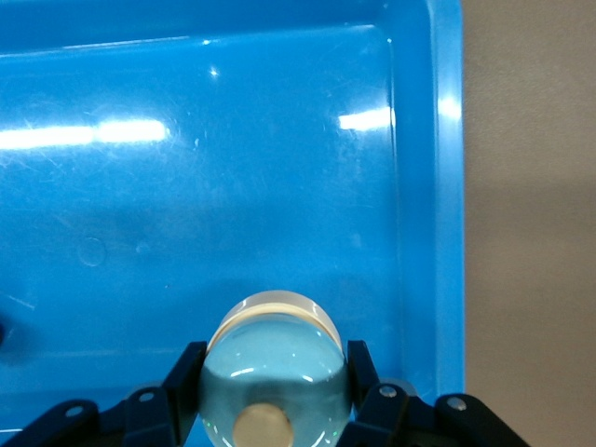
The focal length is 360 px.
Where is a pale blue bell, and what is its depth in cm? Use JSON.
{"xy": [276, 368], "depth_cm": 12.1}
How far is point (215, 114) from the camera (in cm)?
18.9
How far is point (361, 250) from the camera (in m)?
0.198
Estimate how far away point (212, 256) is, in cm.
20.1
